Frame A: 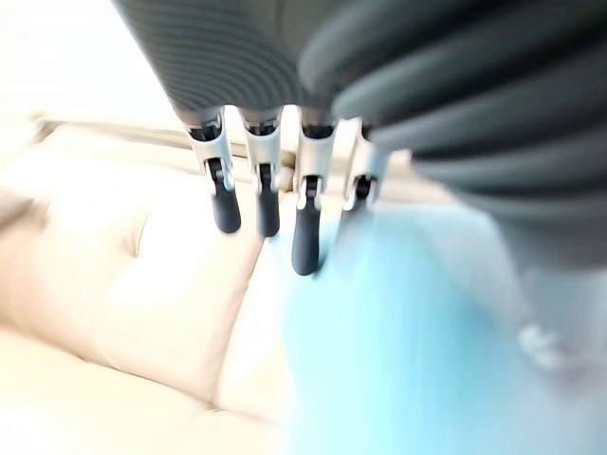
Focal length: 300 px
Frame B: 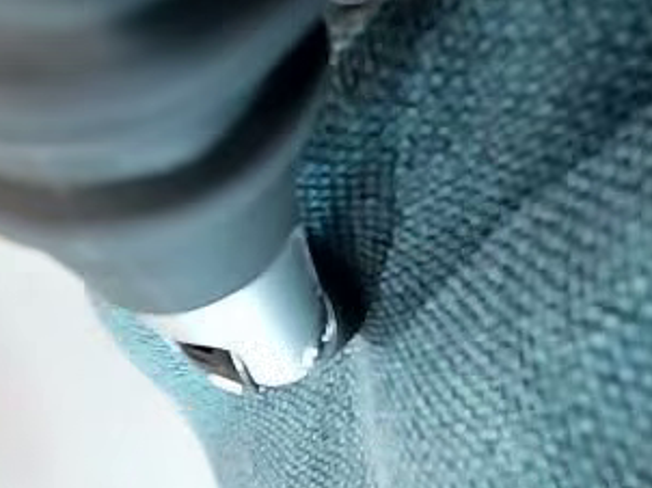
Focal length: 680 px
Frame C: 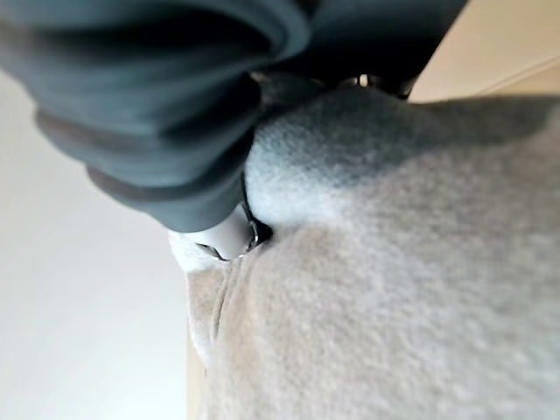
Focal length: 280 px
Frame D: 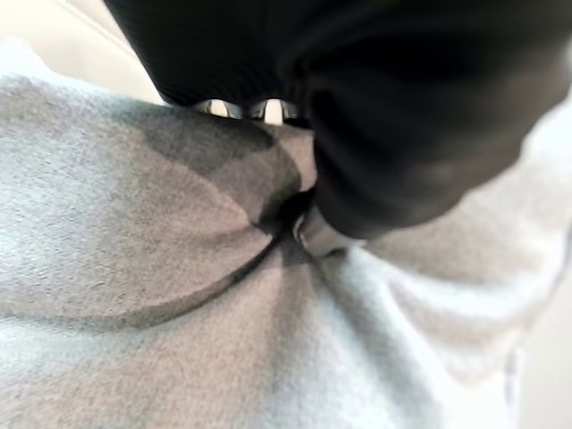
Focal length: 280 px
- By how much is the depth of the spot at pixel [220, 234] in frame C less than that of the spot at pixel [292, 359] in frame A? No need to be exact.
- 106 millimetres
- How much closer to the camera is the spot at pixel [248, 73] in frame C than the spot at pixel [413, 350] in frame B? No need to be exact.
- 35 millimetres
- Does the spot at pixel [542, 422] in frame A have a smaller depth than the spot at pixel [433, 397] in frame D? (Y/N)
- N
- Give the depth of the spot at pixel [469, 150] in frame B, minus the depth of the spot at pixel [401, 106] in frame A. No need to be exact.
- 35 millimetres
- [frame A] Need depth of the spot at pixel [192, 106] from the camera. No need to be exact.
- ~77 millimetres
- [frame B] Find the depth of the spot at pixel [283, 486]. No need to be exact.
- ~132 millimetres
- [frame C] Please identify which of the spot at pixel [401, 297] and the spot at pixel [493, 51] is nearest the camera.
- The spot at pixel [401, 297]
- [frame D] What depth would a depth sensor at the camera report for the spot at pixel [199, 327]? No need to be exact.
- ~82 millimetres
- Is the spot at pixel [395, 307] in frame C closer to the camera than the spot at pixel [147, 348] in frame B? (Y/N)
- Y
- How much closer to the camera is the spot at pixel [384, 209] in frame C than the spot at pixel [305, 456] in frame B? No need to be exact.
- 56 millimetres
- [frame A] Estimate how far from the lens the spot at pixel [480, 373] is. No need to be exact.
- ~148 millimetres
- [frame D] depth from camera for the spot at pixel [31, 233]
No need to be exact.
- ~72 millimetres
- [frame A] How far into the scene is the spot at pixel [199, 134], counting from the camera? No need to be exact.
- ~115 millimetres
